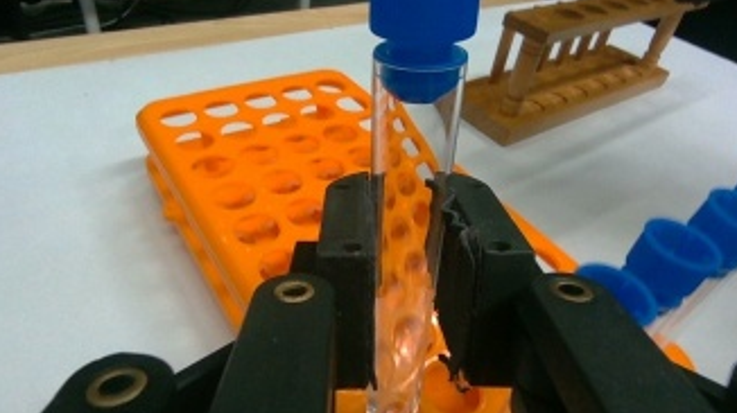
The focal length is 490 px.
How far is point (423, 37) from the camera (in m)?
0.064
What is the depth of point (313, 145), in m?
0.245
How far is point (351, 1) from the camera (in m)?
2.341
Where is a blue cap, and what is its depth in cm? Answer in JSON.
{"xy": [625, 285], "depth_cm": 9.8}
